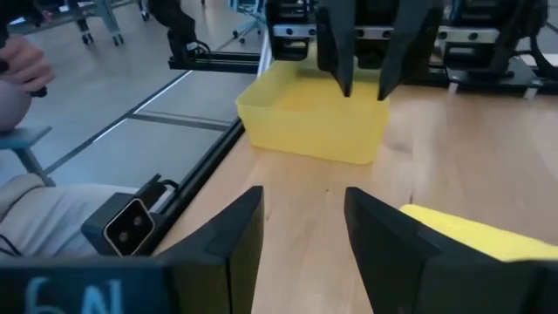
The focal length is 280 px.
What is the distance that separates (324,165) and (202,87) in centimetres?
229.5

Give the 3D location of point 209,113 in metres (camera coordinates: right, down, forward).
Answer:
(-0.496, -0.305, 2.069)

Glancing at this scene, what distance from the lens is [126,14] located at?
3.64m

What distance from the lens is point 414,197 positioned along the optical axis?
30.1 cm

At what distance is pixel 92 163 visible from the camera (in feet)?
5.57

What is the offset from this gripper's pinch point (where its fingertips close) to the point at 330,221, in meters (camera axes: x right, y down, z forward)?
(0.042, 0.048, 0.176)

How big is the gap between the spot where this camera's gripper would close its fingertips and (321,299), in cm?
15.2

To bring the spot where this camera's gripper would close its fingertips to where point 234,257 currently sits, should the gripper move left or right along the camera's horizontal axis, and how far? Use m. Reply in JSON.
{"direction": "left", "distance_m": 0.021}

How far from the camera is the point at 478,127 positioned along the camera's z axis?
1.270 feet

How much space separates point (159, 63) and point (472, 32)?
10.865 ft

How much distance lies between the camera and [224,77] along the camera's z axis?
2.59m

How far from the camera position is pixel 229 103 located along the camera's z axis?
217.2cm

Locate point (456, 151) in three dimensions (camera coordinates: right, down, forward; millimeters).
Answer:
(225, -5, 354)

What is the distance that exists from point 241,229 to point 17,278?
0.145 ft

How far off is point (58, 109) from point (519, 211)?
9.691 ft

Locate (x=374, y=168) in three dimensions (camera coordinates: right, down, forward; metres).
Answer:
(0.116, 0.016, 0.340)

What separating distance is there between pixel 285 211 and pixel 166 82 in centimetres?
263.4

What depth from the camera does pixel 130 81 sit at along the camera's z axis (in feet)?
8.85

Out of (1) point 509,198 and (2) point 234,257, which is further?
(1) point 509,198

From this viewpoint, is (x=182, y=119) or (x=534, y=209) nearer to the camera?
(x=534, y=209)

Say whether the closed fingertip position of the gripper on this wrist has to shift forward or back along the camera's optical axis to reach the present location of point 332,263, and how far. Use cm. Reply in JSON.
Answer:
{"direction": "forward", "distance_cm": 13.9}

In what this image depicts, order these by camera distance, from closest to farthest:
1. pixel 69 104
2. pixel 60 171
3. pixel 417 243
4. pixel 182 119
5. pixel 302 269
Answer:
pixel 417 243 → pixel 302 269 → pixel 60 171 → pixel 182 119 → pixel 69 104

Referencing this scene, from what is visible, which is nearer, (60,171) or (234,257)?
(234,257)

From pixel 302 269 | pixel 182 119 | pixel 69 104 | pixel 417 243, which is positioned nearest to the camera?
pixel 417 243

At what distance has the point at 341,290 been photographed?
23.0cm

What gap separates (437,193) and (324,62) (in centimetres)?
18.9

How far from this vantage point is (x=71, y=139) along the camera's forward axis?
6.380 feet
